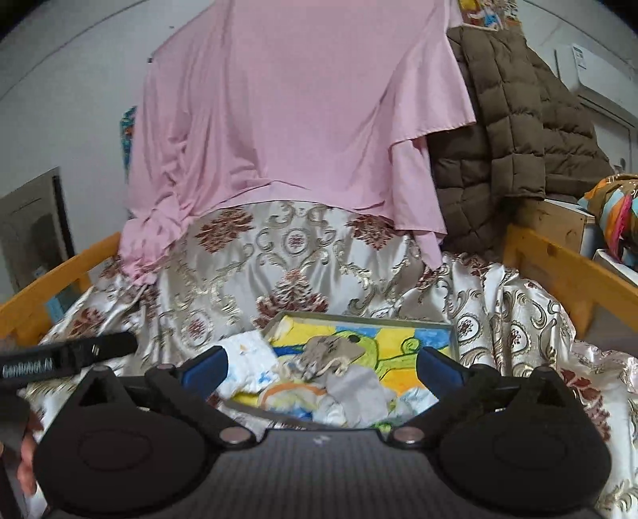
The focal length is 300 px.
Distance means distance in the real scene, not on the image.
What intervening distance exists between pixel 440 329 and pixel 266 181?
63.7 cm

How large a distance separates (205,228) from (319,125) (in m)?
0.527

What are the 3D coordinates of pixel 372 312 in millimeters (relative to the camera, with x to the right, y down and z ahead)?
(103, 70, 607)

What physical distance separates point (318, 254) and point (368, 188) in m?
0.432

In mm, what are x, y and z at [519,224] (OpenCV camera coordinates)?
(464, -127, 580)

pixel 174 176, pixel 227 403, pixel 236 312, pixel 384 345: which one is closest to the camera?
pixel 227 403

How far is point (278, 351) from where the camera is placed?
54.7 cm

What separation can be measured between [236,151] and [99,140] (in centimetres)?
74.2

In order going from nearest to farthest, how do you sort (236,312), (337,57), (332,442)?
(332,442) < (236,312) < (337,57)

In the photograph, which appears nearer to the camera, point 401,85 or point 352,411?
point 352,411

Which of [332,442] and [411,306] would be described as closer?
[332,442]

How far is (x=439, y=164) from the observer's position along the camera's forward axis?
71.2 centimetres

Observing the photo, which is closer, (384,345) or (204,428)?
(204,428)

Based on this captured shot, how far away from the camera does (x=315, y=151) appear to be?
95.1cm

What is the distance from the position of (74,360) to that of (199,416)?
0.128 meters

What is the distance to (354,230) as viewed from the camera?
68.2cm

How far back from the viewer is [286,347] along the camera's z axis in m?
0.554

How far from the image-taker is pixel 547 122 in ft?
1.710

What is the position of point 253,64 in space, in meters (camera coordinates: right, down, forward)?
(-0.251, -0.770, 0.844)

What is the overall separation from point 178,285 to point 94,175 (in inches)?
39.04

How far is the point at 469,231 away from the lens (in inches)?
26.47

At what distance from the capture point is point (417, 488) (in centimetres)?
3.9

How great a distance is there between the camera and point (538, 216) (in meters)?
0.525
